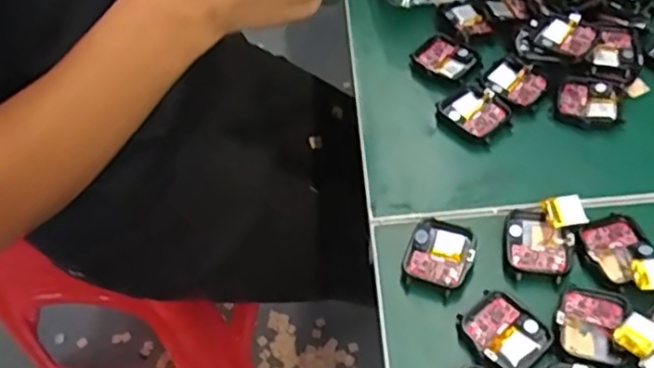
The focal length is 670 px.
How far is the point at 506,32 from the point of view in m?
0.50

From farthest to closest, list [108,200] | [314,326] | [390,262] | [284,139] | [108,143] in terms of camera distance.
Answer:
[314,326] → [284,139] → [108,200] → [108,143] → [390,262]

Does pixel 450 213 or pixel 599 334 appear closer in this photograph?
pixel 599 334

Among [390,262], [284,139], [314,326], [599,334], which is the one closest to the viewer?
[599,334]

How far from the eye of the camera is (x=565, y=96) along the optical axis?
1.507 feet

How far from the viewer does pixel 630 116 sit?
45.7cm

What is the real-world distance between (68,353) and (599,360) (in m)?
1.02

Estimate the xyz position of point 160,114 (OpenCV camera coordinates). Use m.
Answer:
(-0.160, -0.067, 0.642)

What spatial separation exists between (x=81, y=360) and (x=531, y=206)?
98.2 cm

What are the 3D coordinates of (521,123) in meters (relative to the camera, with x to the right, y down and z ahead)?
(0.133, -0.041, 0.455)

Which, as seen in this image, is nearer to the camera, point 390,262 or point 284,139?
point 390,262

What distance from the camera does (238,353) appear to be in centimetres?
103.8

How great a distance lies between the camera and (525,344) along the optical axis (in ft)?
1.17

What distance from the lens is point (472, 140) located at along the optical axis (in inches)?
17.87

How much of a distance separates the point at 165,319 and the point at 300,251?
0.877ft

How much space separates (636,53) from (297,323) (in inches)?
31.89

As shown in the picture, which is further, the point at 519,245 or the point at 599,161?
the point at 599,161

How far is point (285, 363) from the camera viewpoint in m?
1.11

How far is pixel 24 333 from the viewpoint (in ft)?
2.90

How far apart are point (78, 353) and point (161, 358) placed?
16.6 cm

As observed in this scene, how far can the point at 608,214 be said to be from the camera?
0.40m

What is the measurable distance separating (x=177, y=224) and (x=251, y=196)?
0.259 feet

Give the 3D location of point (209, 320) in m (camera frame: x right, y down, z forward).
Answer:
(-0.169, 0.196, 0.960)
